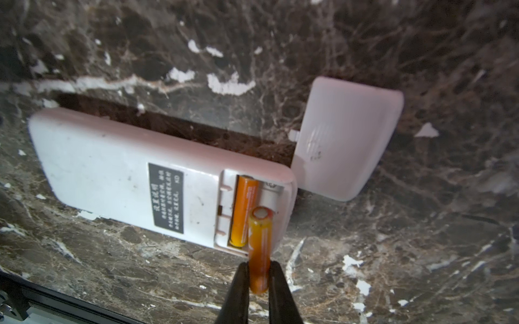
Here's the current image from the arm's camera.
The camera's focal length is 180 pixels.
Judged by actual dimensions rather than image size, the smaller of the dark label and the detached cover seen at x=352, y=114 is the dark label.
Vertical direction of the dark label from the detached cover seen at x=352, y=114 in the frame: down
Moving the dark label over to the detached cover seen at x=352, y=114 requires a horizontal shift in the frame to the right.
